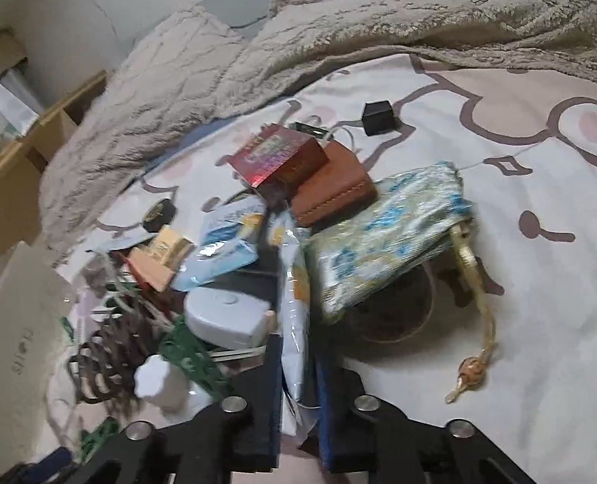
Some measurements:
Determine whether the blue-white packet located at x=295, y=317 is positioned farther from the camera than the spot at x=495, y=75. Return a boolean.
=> False
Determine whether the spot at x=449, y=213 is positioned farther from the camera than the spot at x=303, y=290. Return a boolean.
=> False
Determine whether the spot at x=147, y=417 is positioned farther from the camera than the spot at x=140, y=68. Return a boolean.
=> False
